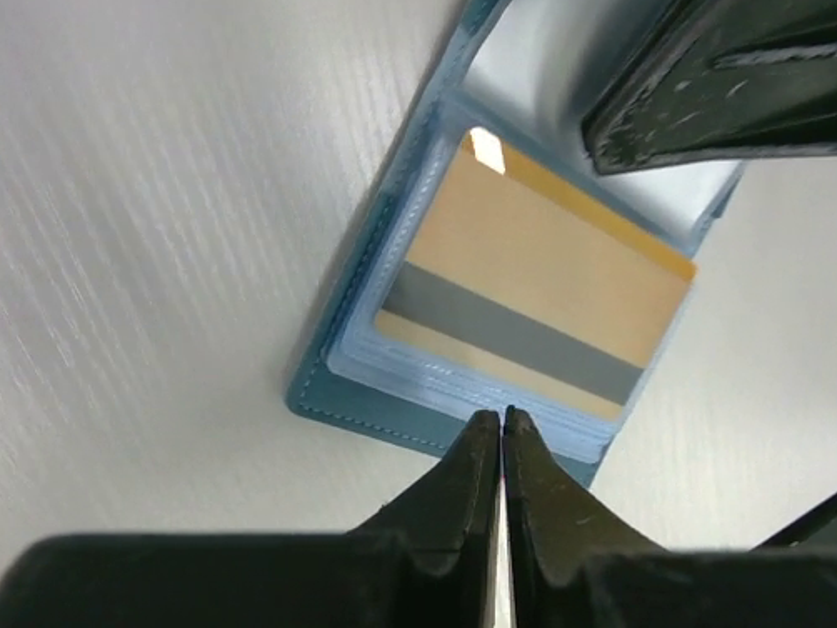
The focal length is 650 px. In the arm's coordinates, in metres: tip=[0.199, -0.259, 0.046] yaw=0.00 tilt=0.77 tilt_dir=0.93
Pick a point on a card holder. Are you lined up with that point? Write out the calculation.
Card holder: at (491, 267)
Going straight down, the gripper lands at: (448, 390)
Offset right in the image ≈ 0.012 m
Offset up in the image ≈ 0.032 m
Image right, in the arm's axes = (cos(yaw), sin(yaw)) = (cos(0.00), sin(0.00)) = (1.000, 0.000)
Image up, in the arm's axes = (-sin(yaw), cos(yaw)) = (0.000, 1.000)
Move = offset right × image right + offset up × image up = 0.012 × (1.000, 0.000) + 0.032 × (0.000, 1.000) = (0.012, 0.032) m
Goal = tip + move = (0.199, -0.259) + (0.012, 0.032) = (0.211, -0.227) m
Length of the move = √(0.012² + 0.032²) = 0.034 m
Lined up (within 0.02 m)? 0.034 ≥ 0.02, so no
